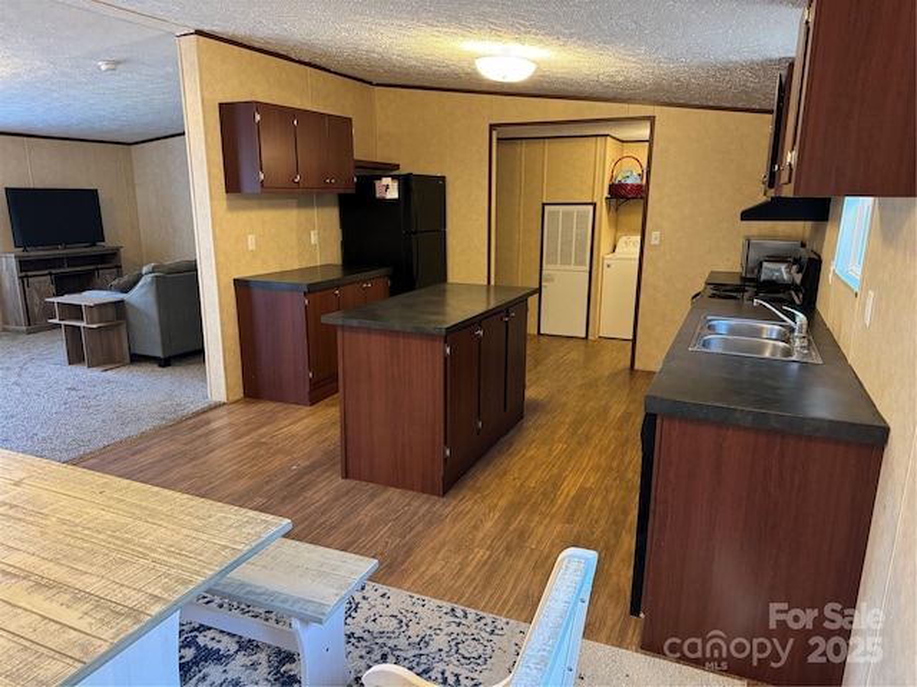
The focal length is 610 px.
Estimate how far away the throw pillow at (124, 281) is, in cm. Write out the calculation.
Endpoints: (106, 288), (142, 276)
Physical span ≈ 34.9 cm
Apparent span = √((142 − 106)² + (288 − 276)²) = 38 px
Depth = focal length × physical span ÷ apparent span = 610 × 34.9 ÷ 38 = 560.2 cm
